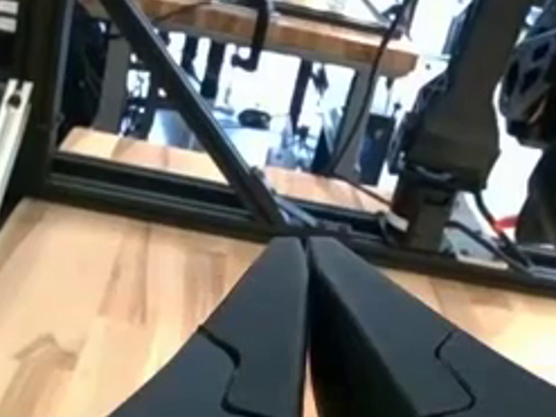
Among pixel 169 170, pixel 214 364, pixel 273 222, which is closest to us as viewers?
pixel 214 364

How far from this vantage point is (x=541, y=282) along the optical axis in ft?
2.24

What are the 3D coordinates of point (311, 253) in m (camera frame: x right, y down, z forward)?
(0.004, 0.006, 0.101)

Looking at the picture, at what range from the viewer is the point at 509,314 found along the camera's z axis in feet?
2.10

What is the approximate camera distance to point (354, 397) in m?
0.08

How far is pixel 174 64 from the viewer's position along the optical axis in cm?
59.5

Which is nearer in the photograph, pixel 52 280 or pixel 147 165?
pixel 52 280

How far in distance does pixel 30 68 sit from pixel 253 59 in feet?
3.31

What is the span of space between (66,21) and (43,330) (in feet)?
0.82

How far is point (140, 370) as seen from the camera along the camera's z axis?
0.47 metres

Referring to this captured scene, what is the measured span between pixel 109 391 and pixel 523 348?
0.33 m

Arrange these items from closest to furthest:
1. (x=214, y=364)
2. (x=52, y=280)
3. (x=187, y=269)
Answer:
(x=214, y=364), (x=52, y=280), (x=187, y=269)

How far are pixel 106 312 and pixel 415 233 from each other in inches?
11.50

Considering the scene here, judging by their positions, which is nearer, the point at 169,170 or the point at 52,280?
the point at 52,280

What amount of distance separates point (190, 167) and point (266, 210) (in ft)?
0.40

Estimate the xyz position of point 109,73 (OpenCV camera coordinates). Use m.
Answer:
(-0.386, -0.308, 1.631)

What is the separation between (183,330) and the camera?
1.713ft

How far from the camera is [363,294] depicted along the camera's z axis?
8.6cm

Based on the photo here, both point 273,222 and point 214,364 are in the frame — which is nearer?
point 214,364

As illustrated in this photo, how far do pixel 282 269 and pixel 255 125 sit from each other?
2.74 metres

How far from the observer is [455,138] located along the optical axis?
0.62 metres

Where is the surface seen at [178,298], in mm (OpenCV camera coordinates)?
(-75, 67, 554)

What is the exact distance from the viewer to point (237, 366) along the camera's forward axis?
6.8cm
